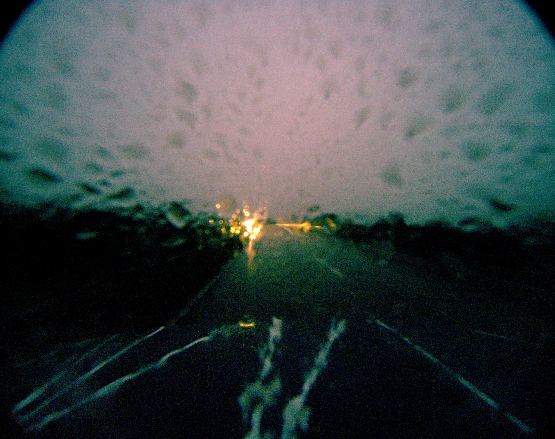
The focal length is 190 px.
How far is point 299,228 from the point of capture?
104 ft

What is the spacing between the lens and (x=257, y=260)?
8.02 m

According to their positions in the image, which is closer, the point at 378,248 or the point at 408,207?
the point at 408,207

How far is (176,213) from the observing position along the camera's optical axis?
172 feet

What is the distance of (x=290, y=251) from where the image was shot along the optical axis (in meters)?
9.94

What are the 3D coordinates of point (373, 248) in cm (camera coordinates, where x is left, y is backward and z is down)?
(-522, -1067, 144)

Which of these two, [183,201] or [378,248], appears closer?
[378,248]

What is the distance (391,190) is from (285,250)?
7.92m

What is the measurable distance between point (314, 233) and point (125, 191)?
39543 mm

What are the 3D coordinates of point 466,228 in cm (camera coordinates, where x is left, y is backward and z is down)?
(-7260, -7521, 256)

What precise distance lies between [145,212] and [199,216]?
61.9 ft

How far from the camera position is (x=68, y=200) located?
1359 inches

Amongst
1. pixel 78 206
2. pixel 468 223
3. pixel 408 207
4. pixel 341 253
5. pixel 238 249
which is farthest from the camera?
pixel 468 223

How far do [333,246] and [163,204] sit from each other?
50.9 meters

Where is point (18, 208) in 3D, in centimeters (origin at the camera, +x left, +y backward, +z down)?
(3756, -2819, -195)

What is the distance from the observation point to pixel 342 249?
398 inches

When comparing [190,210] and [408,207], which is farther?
[190,210]

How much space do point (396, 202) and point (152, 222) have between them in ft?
189

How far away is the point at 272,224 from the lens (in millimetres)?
65084

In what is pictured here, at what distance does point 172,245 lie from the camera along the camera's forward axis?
22.4 meters

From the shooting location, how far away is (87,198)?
146 feet

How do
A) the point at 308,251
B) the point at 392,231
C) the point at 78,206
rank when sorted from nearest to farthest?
1. the point at 308,251
2. the point at 78,206
3. the point at 392,231

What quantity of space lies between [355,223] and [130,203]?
7086 centimetres
